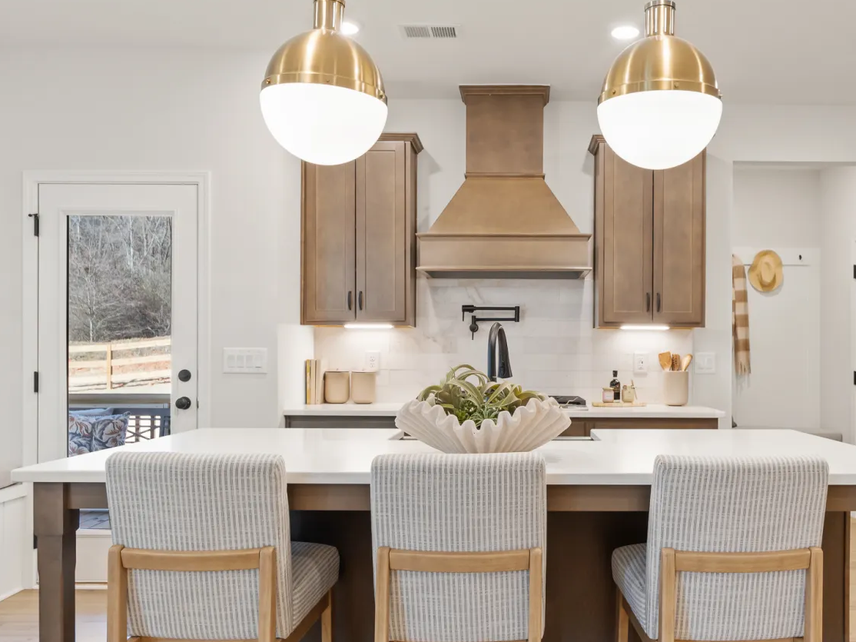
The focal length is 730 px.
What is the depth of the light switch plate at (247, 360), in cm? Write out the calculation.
Opposite edges: (223, 360), (267, 360)
Physical size ≈ 22.7 cm
Size in pixels = 267 − 223 = 44 px
Distance = focal length × physical size ÷ size in pixels = 730 × 22.7 ÷ 44 = 376.6 cm
